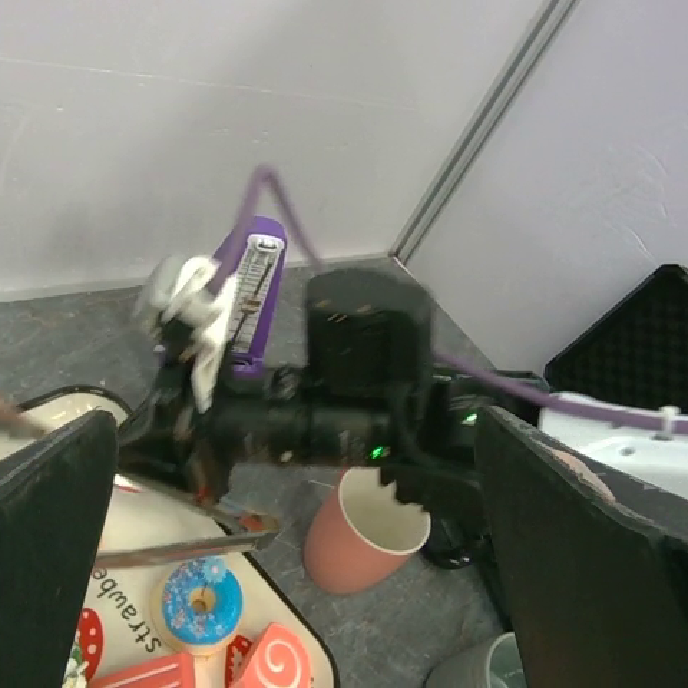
The approach-axis offset between the TCP and the white strawberry-print tray at [115, 641] is 3.8 cm.
The left/right displacement of the white strawberry-print tray at [115, 641] relative to the tool tip is 13.2 cm to the left.
